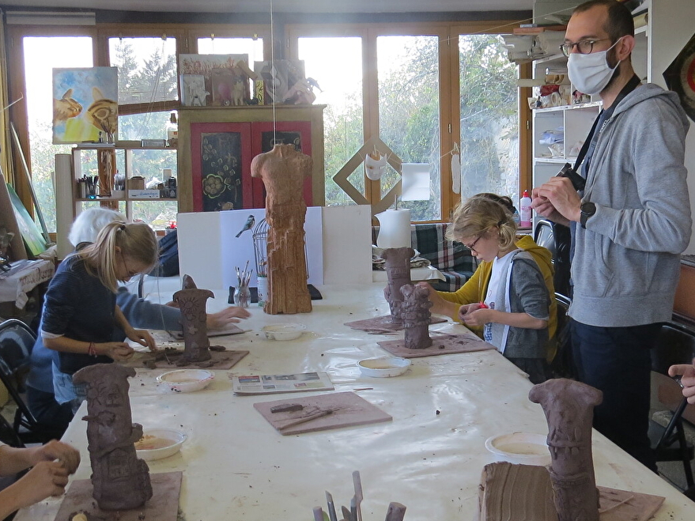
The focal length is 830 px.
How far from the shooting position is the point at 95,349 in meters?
2.84

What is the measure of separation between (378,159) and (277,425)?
5462 mm

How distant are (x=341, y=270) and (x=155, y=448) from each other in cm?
237

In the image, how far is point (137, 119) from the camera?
7.19 meters

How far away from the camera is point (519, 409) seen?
6.71ft

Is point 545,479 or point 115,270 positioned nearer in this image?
point 545,479

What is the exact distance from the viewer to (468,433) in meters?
1.88

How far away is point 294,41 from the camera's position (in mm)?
7285

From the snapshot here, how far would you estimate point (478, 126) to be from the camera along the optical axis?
297 inches

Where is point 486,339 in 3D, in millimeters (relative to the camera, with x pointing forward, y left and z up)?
(3135, -523, -297)

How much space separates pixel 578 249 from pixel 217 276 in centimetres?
188

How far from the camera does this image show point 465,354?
2618 mm

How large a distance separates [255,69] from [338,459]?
15.6 ft

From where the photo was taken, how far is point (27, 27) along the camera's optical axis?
6973mm

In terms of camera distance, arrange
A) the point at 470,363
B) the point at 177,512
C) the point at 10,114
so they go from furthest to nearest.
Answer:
the point at 10,114, the point at 470,363, the point at 177,512

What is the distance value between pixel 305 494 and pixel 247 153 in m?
4.37

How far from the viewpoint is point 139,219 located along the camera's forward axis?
729cm

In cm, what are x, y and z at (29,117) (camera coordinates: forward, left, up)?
(705, 268, 121)

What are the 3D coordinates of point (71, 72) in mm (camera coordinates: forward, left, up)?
(6851, 2262, 1542)

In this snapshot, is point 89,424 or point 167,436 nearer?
point 89,424

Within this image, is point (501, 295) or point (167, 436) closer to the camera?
point (167, 436)

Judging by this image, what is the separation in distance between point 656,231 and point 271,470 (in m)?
1.29

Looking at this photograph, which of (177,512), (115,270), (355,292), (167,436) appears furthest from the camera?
(355,292)
